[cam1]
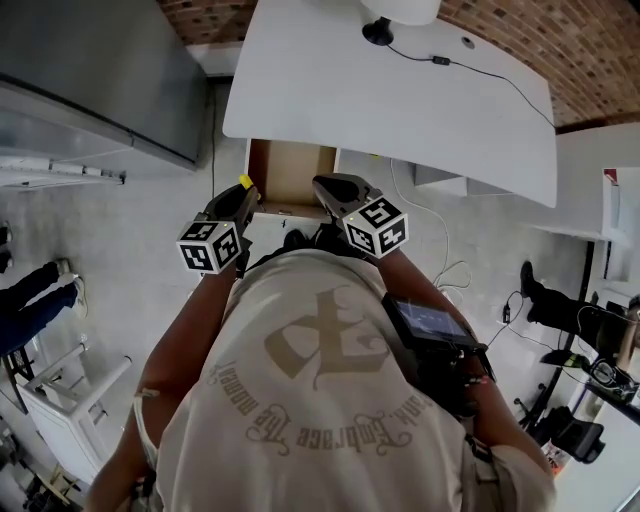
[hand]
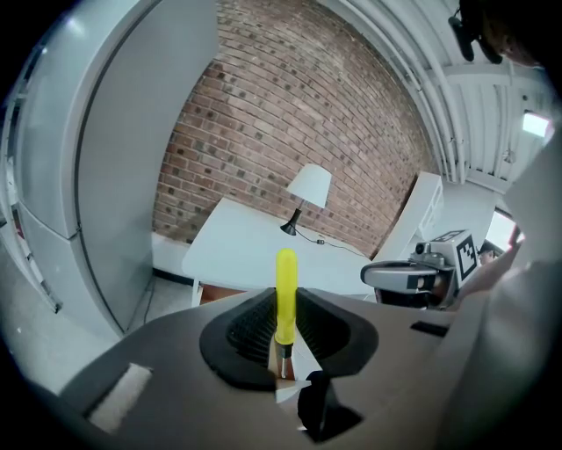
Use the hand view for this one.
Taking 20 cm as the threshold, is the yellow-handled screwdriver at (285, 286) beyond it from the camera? No
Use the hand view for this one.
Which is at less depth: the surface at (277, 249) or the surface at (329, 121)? The surface at (277, 249)
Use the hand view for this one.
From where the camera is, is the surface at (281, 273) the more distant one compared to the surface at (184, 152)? No
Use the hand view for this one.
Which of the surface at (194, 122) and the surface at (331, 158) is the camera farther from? The surface at (331, 158)
